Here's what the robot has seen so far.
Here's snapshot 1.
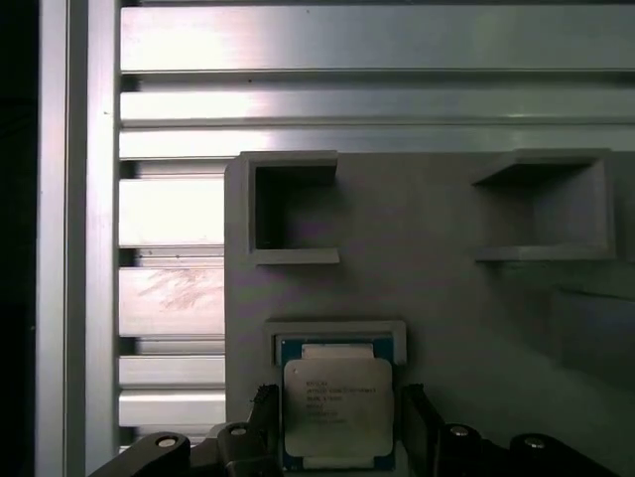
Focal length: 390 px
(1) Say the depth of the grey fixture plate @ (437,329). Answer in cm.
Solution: Approximately 17.0 centimeters
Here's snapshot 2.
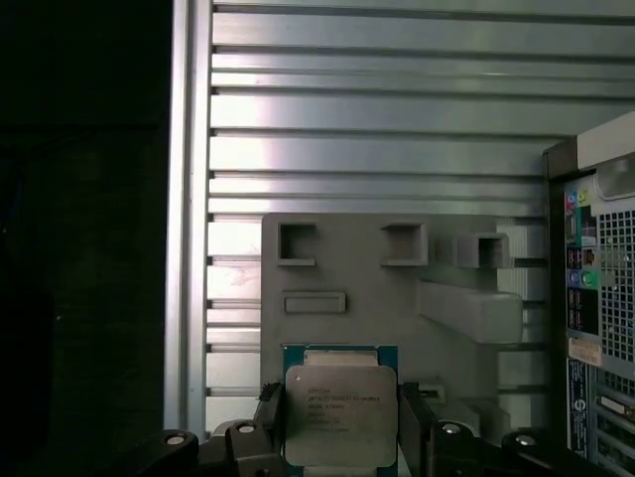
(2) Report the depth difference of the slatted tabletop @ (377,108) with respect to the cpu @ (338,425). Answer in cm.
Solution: Approximately 22.1 centimeters
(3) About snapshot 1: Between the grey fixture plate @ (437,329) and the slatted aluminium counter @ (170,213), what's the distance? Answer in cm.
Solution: Approximately 12.9 centimeters
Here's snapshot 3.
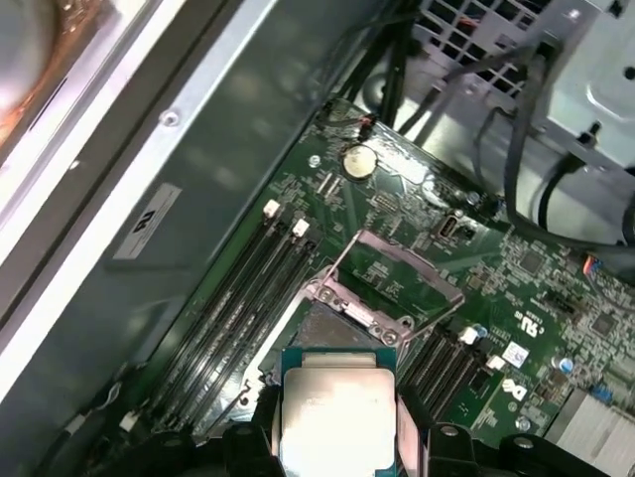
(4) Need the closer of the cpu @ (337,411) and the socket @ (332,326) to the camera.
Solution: The cpu
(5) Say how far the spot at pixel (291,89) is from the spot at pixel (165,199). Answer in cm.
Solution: Approximately 9.0 centimeters
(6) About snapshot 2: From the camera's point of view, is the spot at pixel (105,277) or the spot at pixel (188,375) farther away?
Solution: The spot at pixel (105,277)
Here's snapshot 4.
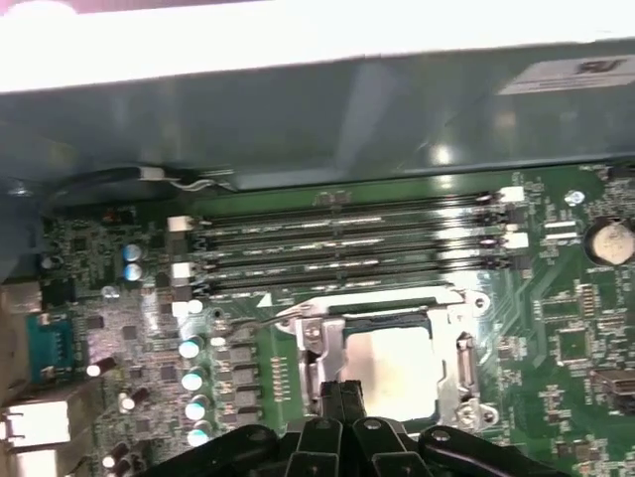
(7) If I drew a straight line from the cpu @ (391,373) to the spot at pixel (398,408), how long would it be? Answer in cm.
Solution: Approximately 1.7 centimeters
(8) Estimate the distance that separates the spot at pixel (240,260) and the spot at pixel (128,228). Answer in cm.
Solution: Approximately 5.7 centimeters
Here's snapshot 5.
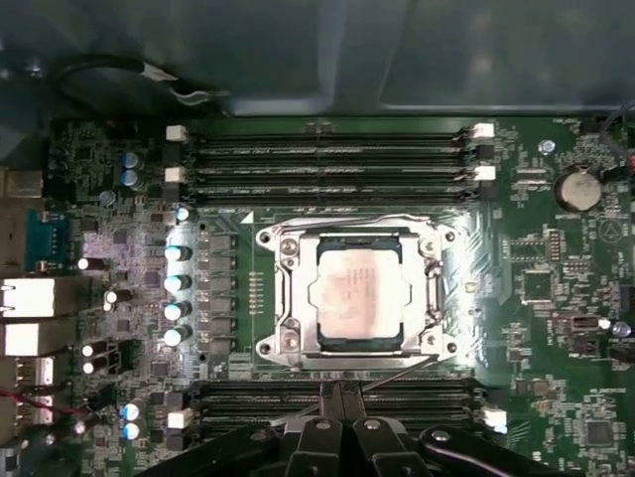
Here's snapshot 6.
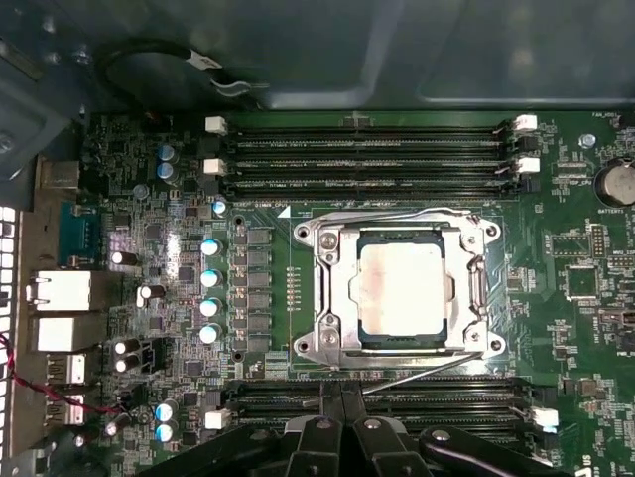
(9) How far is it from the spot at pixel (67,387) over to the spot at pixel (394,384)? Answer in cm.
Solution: Approximately 15.3 centimeters
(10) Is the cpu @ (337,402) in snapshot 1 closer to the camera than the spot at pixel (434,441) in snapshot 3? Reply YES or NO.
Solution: NO
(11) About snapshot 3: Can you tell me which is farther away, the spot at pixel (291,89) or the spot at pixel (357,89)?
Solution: The spot at pixel (357,89)
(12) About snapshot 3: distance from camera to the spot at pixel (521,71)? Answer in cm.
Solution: Approximately 19.5 centimeters
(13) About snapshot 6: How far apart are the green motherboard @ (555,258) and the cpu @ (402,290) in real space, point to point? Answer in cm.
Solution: Approximately 8.3 centimeters
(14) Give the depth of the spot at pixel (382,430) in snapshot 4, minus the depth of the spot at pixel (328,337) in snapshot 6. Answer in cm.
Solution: -8.1 centimeters
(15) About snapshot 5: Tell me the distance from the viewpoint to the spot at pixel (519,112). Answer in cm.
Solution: Approximately 20.4 centimeters
